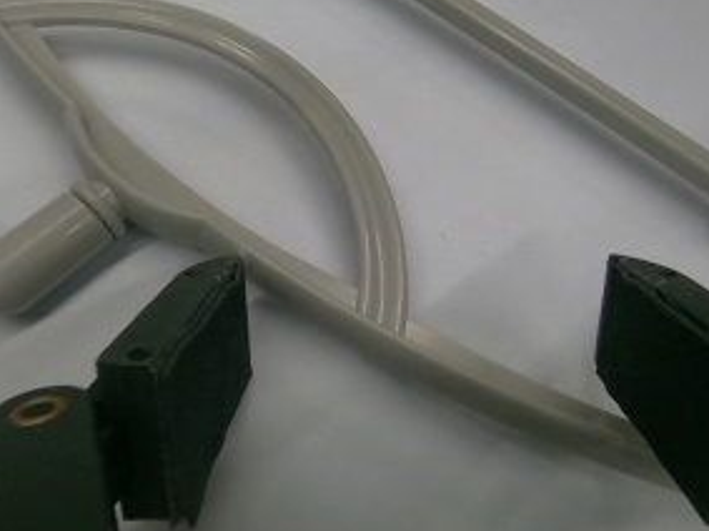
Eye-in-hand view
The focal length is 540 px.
Of point (146, 477) and point (640, 11), which has the smaller depth? point (146, 477)
Measure point (221, 126) to point (692, 46), straight line. Use mm. Leave out the unit. 150
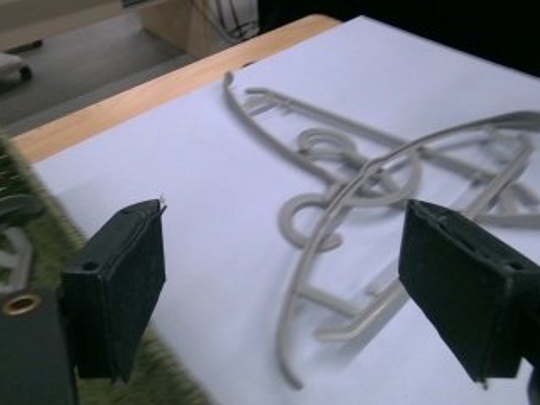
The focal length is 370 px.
Of point (31, 321) and point (464, 329), which has the smaller depth? point (31, 321)
Measure point (269, 189) to point (151, 387), straight line. Use mm. Leave out the unit. 206
